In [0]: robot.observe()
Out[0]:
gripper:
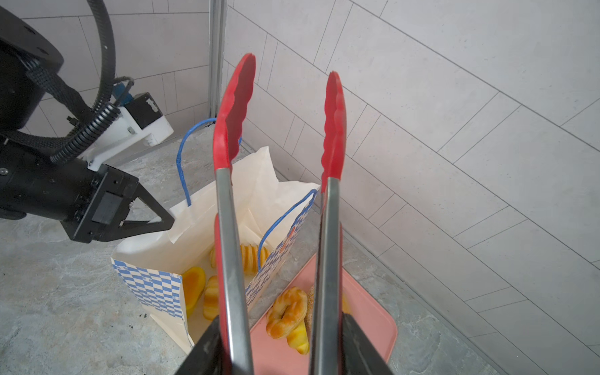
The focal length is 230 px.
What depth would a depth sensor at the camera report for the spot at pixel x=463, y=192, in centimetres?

Roughly 50.7cm

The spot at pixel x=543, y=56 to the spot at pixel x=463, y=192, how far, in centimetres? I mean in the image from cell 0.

Roughly 23.3cm

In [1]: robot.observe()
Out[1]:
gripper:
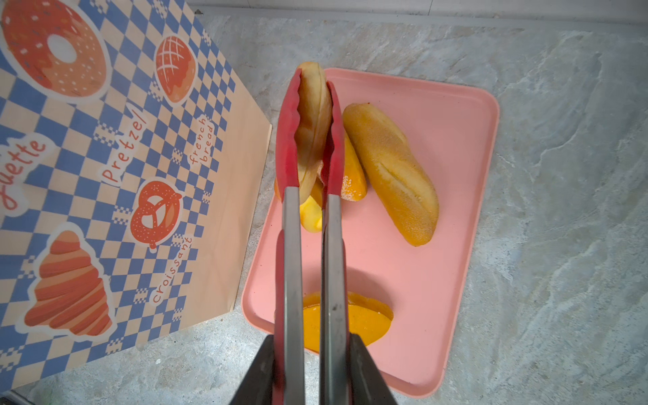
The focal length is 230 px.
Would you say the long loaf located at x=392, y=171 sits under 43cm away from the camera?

Yep

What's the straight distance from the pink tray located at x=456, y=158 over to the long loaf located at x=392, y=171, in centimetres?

Roughly 10.8cm

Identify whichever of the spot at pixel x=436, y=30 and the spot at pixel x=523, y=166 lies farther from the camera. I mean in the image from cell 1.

The spot at pixel x=436, y=30

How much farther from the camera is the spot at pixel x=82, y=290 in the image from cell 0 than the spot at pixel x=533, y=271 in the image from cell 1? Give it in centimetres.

12.6cm

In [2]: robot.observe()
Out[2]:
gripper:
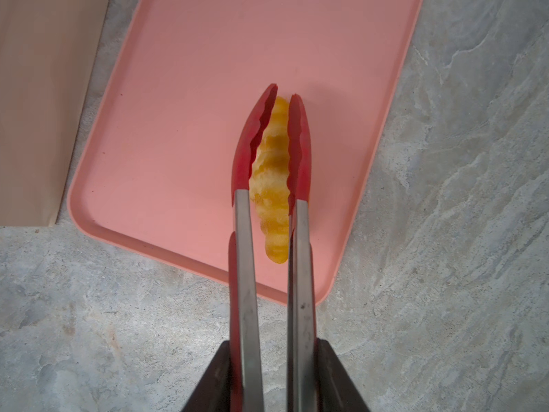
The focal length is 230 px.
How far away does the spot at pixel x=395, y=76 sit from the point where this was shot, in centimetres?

Roughly 26.7cm

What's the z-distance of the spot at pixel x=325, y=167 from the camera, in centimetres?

Roughly 25.3cm

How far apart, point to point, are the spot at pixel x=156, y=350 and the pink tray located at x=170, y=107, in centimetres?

Roughly 23.0cm

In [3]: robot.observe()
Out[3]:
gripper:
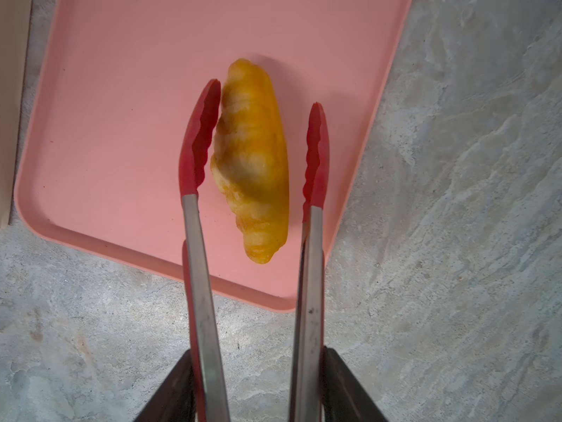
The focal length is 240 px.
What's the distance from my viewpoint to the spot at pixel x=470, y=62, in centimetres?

Roughly 24.3cm

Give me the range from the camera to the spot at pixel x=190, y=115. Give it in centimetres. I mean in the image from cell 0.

Roughly 76.2cm

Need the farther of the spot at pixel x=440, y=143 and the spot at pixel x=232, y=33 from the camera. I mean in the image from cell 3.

The spot at pixel x=440, y=143

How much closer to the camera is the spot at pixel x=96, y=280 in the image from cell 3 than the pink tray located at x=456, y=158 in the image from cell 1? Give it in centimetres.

10.9cm

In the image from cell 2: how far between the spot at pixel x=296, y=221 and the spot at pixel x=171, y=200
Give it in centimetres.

Roughly 18.2cm

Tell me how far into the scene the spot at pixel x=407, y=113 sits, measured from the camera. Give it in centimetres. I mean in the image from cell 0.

Roughly 49.8cm

